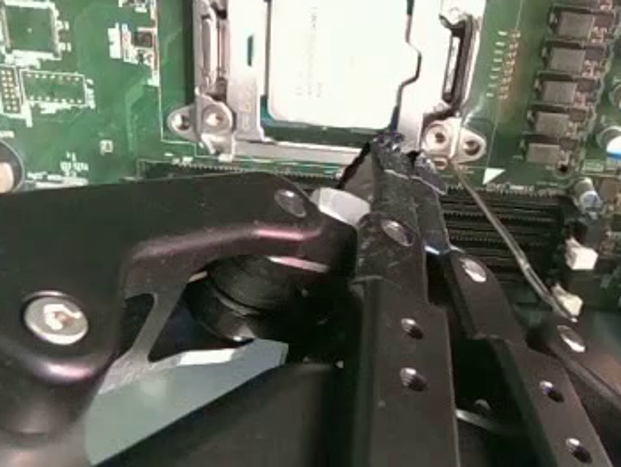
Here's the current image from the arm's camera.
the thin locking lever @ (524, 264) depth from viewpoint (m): 0.24
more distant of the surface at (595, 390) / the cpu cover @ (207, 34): cpu cover @ (207, 34)
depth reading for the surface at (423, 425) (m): 0.08
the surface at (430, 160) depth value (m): 0.23
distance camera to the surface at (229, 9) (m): 0.20
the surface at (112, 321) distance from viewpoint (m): 0.07
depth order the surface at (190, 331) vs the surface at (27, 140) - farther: surface at (27, 140)
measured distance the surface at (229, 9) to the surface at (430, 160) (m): 0.08
